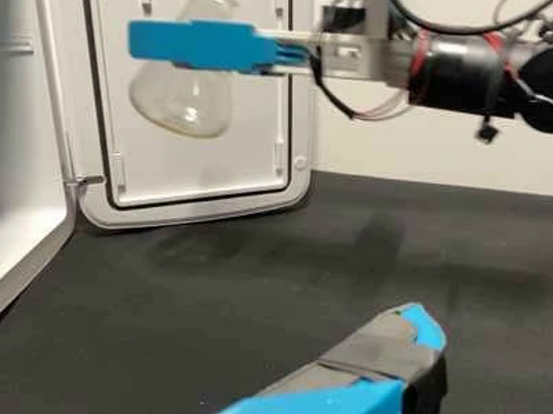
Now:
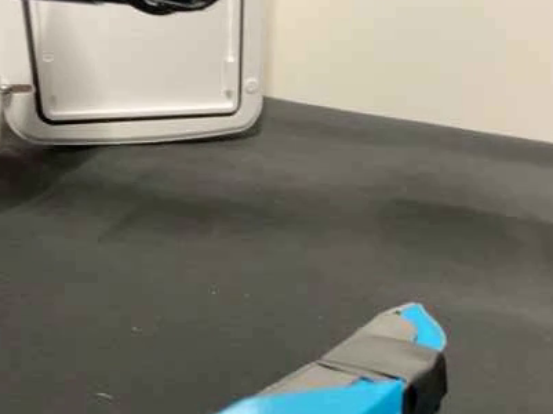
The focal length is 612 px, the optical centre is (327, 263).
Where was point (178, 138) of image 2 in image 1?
[234, 215]
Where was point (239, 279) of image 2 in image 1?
[296, 350]
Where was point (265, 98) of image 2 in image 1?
[313, 172]
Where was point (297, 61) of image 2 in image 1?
[341, 136]
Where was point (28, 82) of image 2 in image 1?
[100, 173]
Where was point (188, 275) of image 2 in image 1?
[248, 348]
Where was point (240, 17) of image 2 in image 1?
[288, 102]
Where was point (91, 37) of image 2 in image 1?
[156, 131]
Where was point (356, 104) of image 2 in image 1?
[400, 172]
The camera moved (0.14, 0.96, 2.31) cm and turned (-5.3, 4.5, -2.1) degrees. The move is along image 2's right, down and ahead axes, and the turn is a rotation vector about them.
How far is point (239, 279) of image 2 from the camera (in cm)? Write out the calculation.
In image 1: (296, 350)
Lens distortion: small
Without the rotation = (296, 350) rotated by (5.3, -4.5, 2.1) degrees = (246, 291)
Disparity in y = 291 - 279 = 12 px
Pixels from centre = 291 - 263 = 28 px
Depth = (focal length * move down - pixels from centre * move ahead) / disparity = (612 * 0.96 - 28 * 2.31) / 12 = (587.52 - 64.68) / 12 = 522.84 / 12 = 43.6 cm
